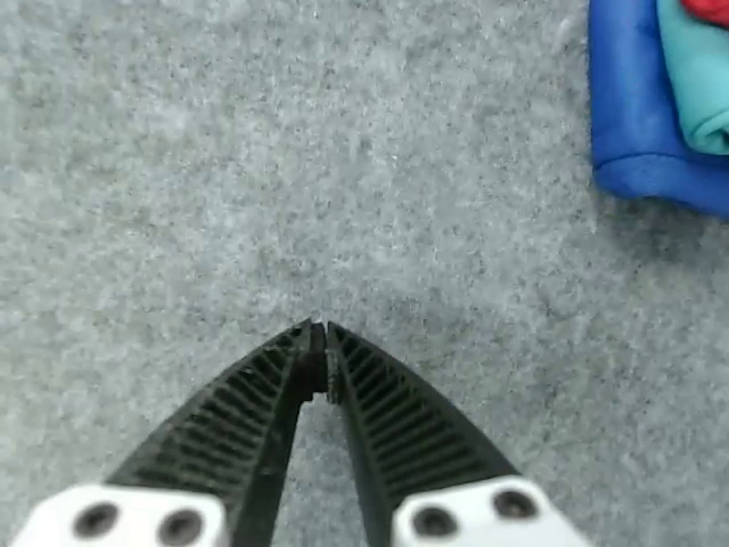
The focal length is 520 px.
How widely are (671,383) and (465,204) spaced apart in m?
0.078

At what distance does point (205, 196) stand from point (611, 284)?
0.117 metres

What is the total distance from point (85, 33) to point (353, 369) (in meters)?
0.118

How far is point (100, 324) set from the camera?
13.7 cm

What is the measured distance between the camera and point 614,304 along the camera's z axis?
0.149m

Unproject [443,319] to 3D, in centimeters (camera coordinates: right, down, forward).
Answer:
(2.4, 1.5, 14.5)

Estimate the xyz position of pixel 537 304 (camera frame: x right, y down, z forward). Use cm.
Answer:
(5.1, 1.1, 14.7)

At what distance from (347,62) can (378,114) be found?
0.057 ft

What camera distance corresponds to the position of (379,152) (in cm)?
14.7

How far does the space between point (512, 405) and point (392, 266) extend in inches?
2.01

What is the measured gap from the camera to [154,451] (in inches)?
3.49

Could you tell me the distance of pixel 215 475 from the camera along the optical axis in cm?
8.4

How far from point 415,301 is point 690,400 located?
0.084m

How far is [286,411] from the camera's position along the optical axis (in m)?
0.105

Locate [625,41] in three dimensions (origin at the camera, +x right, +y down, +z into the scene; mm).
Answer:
(70, -59, 137)

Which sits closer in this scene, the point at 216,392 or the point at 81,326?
the point at 216,392

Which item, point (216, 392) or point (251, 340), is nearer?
point (216, 392)

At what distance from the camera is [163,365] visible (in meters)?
0.138

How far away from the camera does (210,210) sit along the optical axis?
0.142m

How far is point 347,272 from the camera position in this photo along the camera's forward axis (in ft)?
0.470
